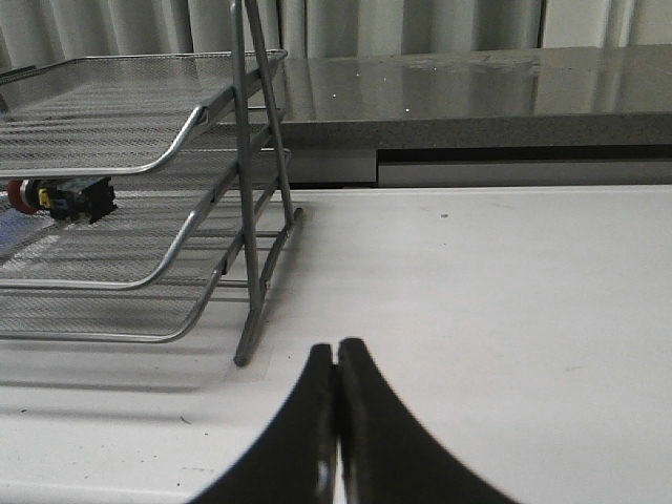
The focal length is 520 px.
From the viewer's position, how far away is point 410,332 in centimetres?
41.5

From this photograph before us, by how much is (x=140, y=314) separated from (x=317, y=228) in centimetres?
22.2

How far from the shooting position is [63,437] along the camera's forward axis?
0.334 metres

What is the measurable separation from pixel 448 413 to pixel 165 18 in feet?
3.990

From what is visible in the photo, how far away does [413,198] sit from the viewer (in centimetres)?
65.5

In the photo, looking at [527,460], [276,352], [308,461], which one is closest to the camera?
[308,461]

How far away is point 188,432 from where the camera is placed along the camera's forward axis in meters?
0.333

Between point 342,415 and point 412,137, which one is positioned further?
point 412,137

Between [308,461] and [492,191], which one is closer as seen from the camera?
[308,461]

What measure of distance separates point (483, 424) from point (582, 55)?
0.955m

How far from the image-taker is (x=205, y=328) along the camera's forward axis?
1.414ft

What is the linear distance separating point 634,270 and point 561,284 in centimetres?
7.7

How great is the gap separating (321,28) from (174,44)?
36.3 cm

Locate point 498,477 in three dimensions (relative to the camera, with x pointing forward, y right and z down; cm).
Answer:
(29.5, 9.4, 13.4)

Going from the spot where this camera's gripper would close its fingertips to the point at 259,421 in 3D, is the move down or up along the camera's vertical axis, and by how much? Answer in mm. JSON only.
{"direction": "down", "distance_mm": 87}

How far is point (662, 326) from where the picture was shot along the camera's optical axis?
41.0cm

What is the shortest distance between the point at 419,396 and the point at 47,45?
1426 millimetres

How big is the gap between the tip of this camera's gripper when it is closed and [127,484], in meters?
0.246

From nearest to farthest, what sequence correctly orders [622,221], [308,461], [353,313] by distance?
1. [308,461]
2. [353,313]
3. [622,221]

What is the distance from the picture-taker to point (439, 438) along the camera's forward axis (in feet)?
1.053

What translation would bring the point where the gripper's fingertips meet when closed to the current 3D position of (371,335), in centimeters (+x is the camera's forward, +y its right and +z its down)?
(29.8, 2.8, 4.5)

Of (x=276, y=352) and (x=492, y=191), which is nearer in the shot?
(x=276, y=352)

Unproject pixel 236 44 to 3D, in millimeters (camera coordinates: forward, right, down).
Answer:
(383, -71, -144)

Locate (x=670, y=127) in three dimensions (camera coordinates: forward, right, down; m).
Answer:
(0.615, 0.398, -0.132)

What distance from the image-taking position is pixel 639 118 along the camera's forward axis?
0.613 m

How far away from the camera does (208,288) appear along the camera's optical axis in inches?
14.33

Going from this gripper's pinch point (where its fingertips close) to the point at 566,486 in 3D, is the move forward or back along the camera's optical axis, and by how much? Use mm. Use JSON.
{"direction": "forward", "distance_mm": 172}
